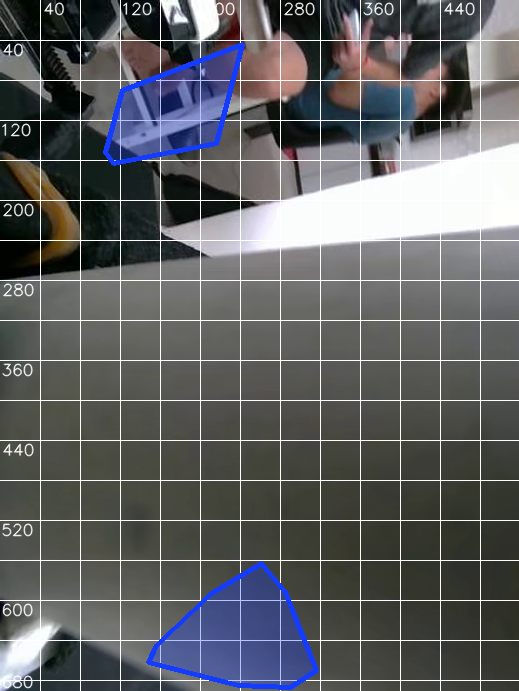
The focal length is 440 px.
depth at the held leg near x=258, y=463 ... 5.0 cm.
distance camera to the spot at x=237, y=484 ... 5.0 cm.
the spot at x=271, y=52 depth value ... 104.2 cm.
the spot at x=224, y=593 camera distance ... 5.1 cm.
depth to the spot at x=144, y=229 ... 7.1 cm.
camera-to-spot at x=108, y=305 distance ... 6.4 cm.
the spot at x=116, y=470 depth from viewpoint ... 5.6 cm.
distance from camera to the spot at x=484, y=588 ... 4.3 cm.
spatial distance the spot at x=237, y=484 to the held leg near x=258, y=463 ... 0.4 cm.
